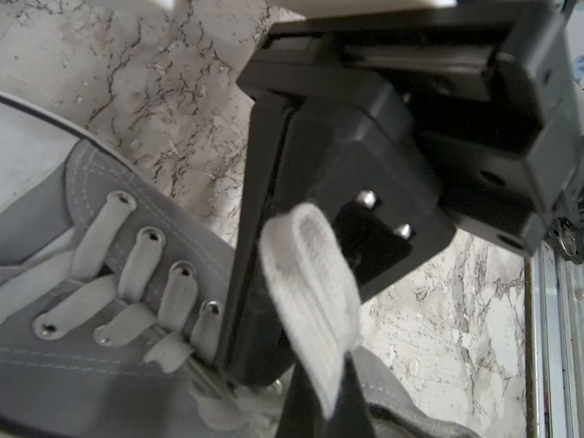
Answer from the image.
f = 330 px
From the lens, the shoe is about 9.9 cm away.
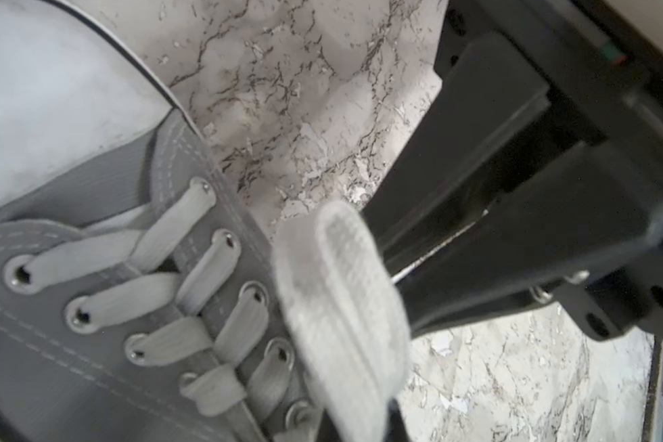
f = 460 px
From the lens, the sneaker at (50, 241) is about 10.8 cm away.
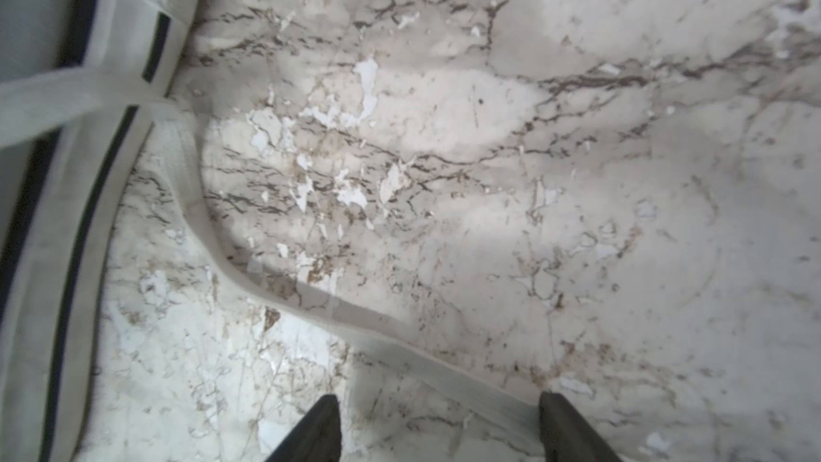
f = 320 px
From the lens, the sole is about 9.3 cm away.
